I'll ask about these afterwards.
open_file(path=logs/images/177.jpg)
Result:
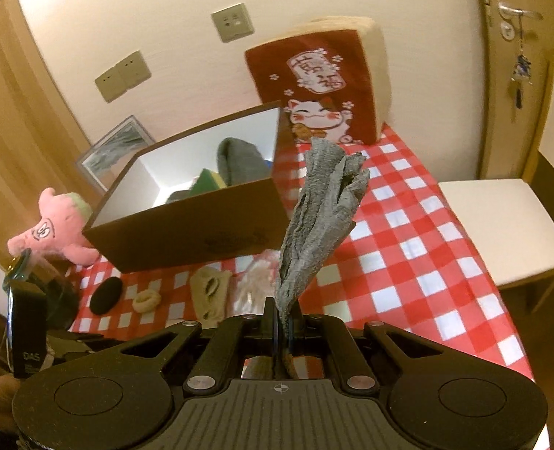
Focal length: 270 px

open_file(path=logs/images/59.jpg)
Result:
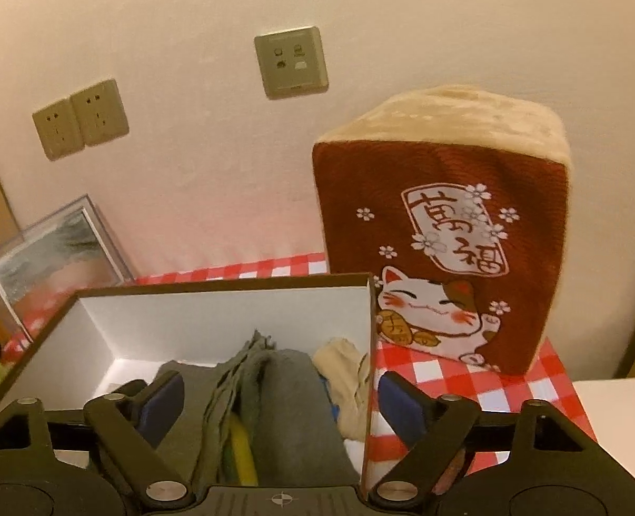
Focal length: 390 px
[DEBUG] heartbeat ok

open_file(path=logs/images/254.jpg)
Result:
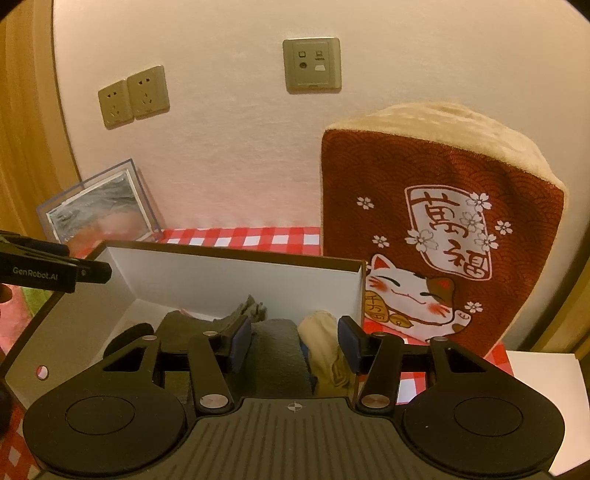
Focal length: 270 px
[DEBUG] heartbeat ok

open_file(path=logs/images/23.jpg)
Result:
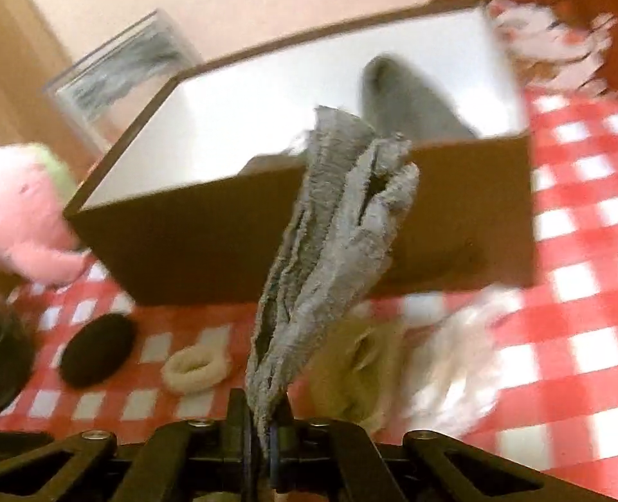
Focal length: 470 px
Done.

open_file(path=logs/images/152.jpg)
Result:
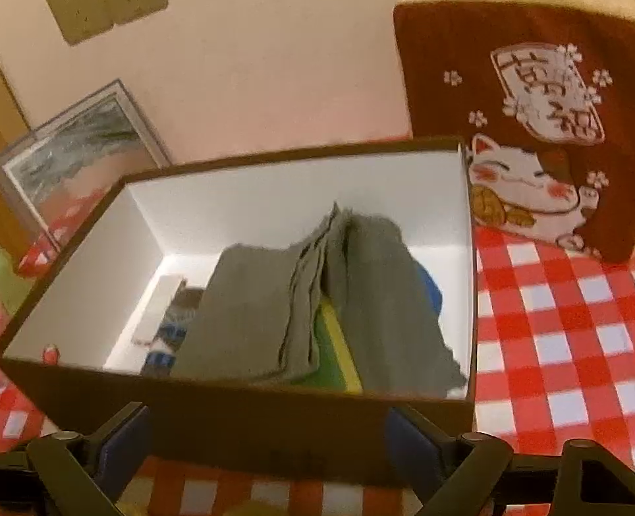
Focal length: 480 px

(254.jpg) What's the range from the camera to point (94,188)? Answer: It's about 401 millimetres away.
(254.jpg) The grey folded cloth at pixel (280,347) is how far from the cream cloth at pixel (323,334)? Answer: Close to 67 millimetres.
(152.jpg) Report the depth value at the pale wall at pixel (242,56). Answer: Somewhere near 596 millimetres.
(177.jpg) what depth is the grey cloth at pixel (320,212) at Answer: 104 millimetres from the camera.
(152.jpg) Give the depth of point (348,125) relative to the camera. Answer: It's roughly 646 millimetres from the lens.
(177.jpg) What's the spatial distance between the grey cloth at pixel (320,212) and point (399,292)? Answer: Somewhere around 215 millimetres.
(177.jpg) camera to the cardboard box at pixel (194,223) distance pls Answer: That's 336 millimetres.
